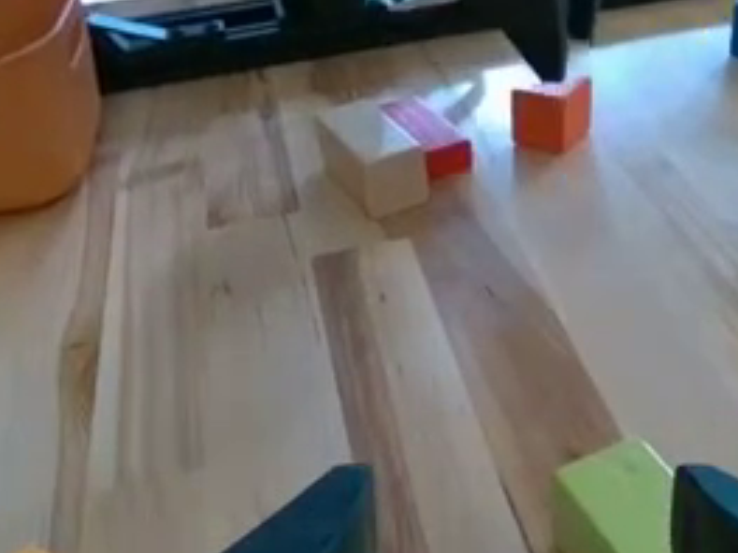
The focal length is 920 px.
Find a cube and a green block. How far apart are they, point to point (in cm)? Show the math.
Cube: pixel (551, 110), depth: about 43.4 cm
Green block: pixel (627, 551), depth: about 22.6 cm
Gap in the image plane: about 16.2 cm
Depth gap = 43.4 - 22.6 = 20.8 cm
Distance = sqrt(gap in the image plane^2 + depth gap^2) = sqrt(16.2^2 + 20.8^2) = 26.4 cm
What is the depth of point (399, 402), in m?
0.318
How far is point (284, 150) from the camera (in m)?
0.469
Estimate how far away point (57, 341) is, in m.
0.360
